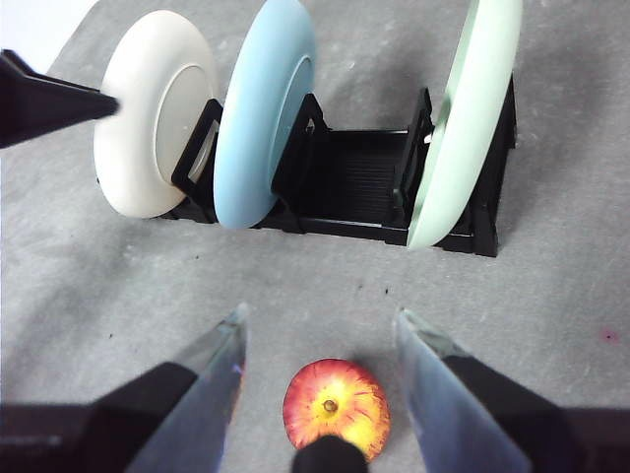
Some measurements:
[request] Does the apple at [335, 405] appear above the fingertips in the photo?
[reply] No.
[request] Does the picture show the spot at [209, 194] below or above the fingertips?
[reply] In the picture, the spot at [209, 194] is above the fingertips.
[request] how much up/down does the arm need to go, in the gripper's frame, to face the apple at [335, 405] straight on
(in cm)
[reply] A correction of 13.9 centimetres down.
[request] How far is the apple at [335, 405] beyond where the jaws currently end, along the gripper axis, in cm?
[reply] Approximately 11.8 centimetres.
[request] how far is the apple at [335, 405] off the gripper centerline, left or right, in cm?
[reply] Probably 0.9 centimetres right.
